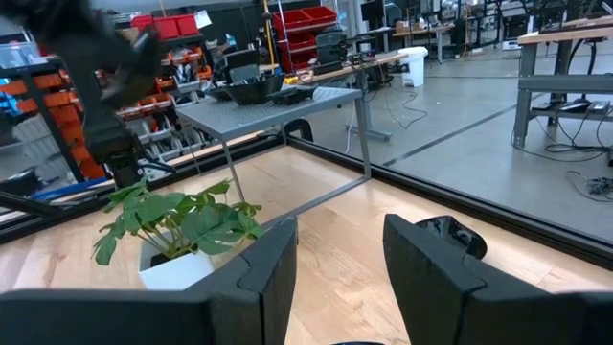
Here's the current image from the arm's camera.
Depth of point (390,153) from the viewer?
Around 279.7 cm.
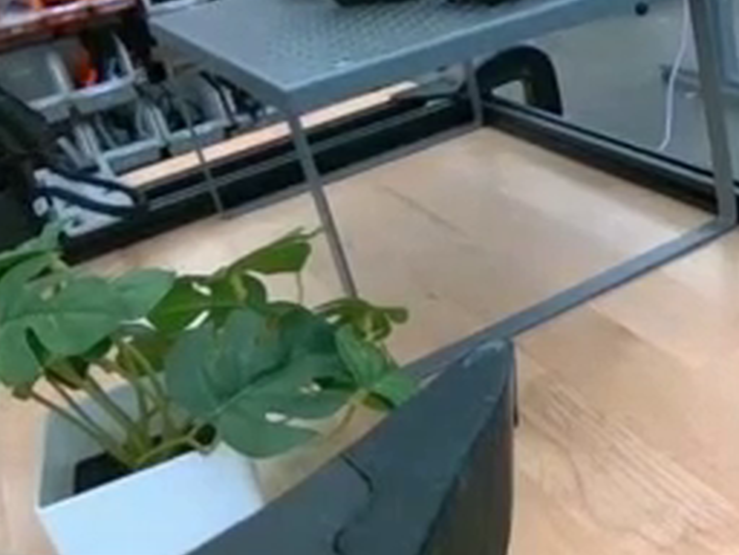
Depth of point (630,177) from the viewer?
Around 60.7 cm.
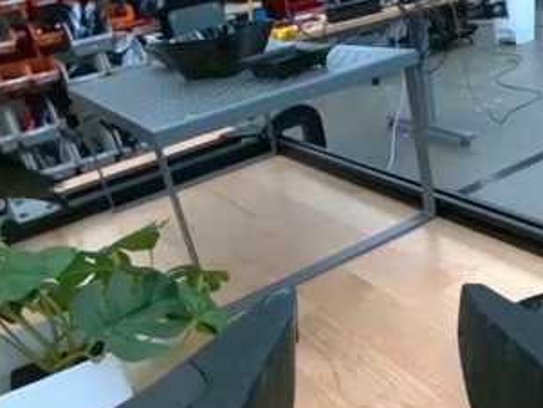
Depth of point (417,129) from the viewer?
Around 50.9 cm.
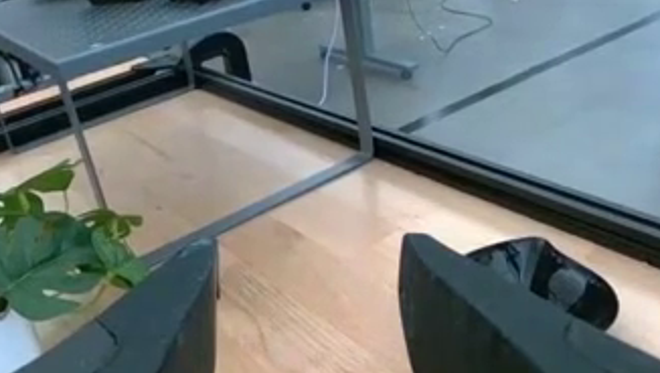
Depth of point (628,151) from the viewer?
Around 231.2 cm.
